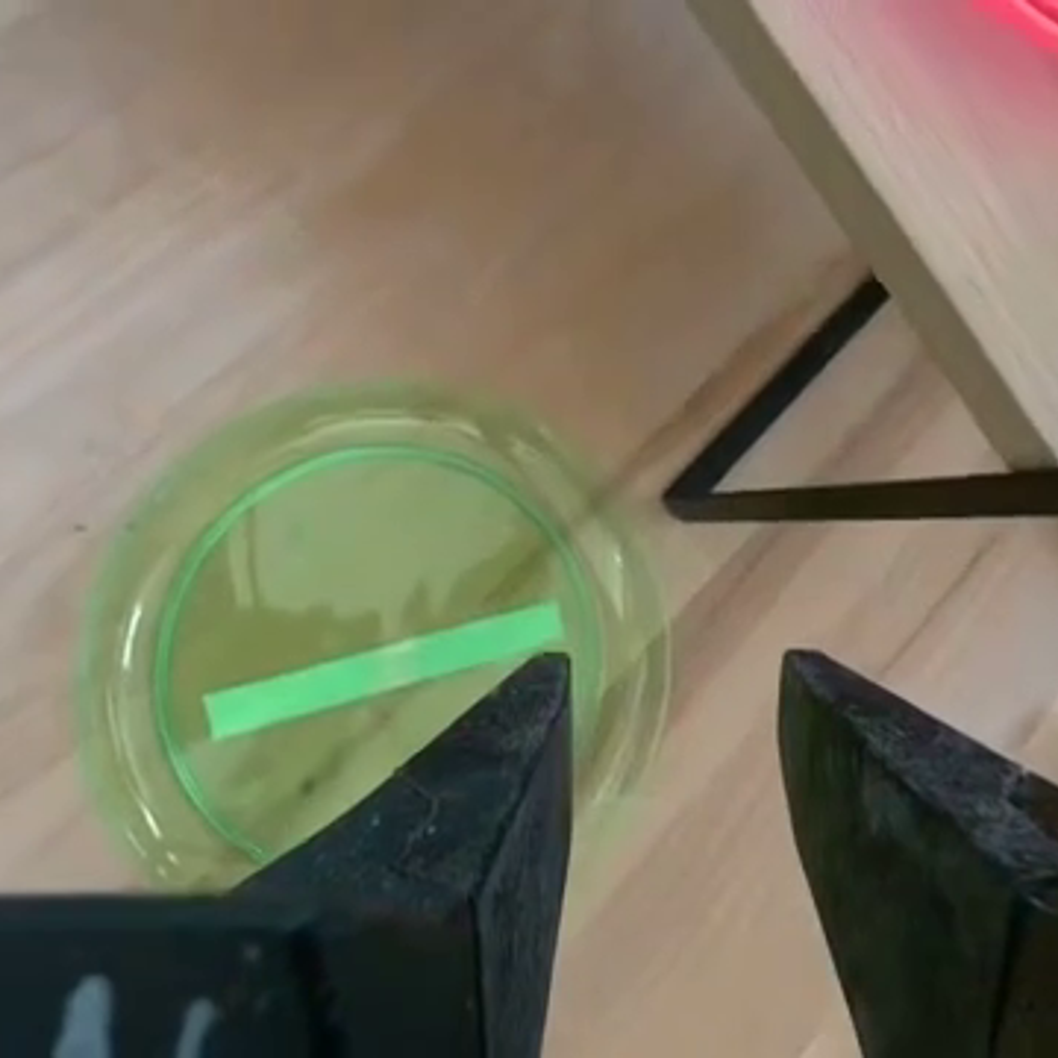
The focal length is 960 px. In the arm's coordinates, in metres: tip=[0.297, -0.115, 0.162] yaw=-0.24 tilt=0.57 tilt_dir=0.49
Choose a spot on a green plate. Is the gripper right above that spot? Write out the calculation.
Green plate: pixel (371, 548)
Spot straight below the gripper: (371, 620)
Error right in the image ≈ 0.000 m
Error up in the image ≈ 0.020 m
Image right, in the arm's axes = (cos(yaw), sin(yaw)) = (cos(-0.24), sin(-0.24)) = (0.971, -0.238)
Image up, in the arm's axes = (-sin(yaw), cos(yaw)) = (0.238, 0.971)
Move = error right · image right + error up · image up = 0.000 · (0.971, -0.238) + 0.020 · (0.238, 0.971) = (0.005, 0.019) m
Target = tip + move = (0.297, -0.115) + (0.005, 0.019) = (0.302, -0.096) m
Distance to move = √(0.005² + 0.019²) = 0.01965 m
Lined up (within 0.02 m)? 0.01965 < 0.02, so yes
